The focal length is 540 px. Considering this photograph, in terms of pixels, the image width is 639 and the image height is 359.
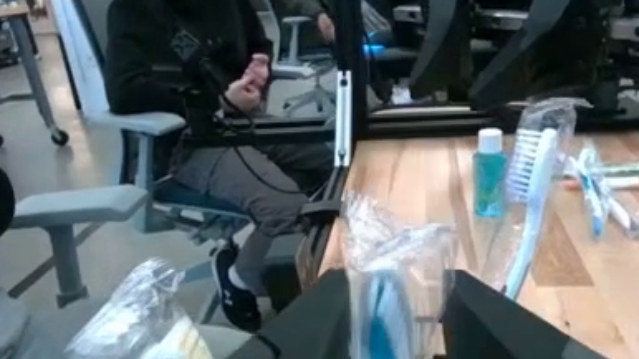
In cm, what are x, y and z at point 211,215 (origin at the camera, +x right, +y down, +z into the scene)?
(-32.9, 11.3, 166.0)

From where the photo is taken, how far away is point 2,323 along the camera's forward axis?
0.679m

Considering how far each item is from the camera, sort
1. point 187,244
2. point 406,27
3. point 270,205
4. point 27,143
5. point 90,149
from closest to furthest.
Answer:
point 406,27 < point 270,205 < point 187,244 < point 90,149 < point 27,143

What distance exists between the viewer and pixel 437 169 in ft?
2.277

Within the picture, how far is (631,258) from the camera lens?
1.479 ft

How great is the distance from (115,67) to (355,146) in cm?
88.3

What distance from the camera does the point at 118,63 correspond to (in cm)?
142.1

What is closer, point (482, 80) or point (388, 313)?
point (388, 313)

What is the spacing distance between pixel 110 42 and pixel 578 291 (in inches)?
54.27

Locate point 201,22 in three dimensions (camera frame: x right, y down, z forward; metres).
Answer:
(-0.340, -0.454, 1.594)

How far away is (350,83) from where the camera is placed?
2.588 ft

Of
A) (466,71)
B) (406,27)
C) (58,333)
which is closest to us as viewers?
(466,71)

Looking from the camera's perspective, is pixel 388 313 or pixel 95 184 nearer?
pixel 388 313

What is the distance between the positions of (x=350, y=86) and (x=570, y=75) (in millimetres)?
514

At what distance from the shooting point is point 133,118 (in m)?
1.415

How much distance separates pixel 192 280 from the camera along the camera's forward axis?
6.470ft

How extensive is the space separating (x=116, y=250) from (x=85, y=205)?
172.4 cm

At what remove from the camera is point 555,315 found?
39.4 cm

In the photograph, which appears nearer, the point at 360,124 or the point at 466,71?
the point at 466,71

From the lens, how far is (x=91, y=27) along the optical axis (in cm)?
158.8

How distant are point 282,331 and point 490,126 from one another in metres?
0.776

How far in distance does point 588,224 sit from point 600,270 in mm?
86

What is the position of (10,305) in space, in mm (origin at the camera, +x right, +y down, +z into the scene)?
(-406, 167, 719)
